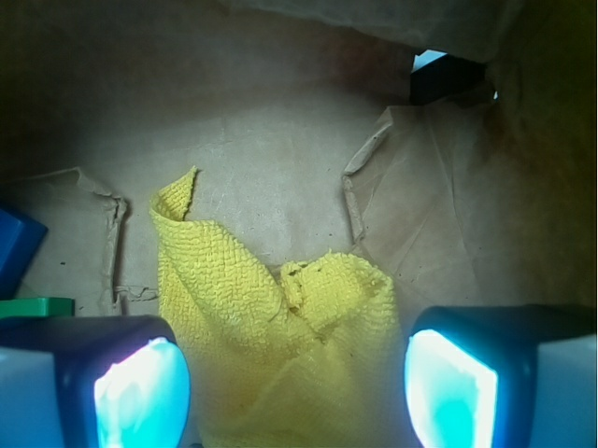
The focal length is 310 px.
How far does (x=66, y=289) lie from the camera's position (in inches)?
4.84

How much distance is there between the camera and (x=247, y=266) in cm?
10.6

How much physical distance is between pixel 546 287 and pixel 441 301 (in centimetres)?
4.2

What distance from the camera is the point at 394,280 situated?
0.134 m

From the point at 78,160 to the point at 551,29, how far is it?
173 mm

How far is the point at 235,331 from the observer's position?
109 mm

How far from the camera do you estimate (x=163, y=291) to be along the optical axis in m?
0.120

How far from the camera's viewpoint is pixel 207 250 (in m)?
0.102

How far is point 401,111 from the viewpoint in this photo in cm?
14.3

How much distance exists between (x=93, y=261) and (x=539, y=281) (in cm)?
18.6

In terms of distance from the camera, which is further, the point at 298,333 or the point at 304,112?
the point at 304,112

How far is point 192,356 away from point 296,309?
0.043 m

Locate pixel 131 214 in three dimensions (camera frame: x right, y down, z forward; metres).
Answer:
(-0.066, -0.006, 0.132)

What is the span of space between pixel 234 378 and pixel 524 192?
137 mm

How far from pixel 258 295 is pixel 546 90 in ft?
0.356

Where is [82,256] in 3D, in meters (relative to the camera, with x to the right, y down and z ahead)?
(-0.085, 0.012, 0.126)

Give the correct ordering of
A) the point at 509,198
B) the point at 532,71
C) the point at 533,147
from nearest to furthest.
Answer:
1. the point at 532,71
2. the point at 533,147
3. the point at 509,198

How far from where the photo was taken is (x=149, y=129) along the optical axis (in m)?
0.136

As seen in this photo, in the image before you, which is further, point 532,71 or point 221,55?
point 221,55

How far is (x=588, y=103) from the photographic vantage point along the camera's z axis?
68 millimetres

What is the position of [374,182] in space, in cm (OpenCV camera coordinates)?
(4.1, -2.1, 13.8)

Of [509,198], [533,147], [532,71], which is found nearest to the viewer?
[532,71]
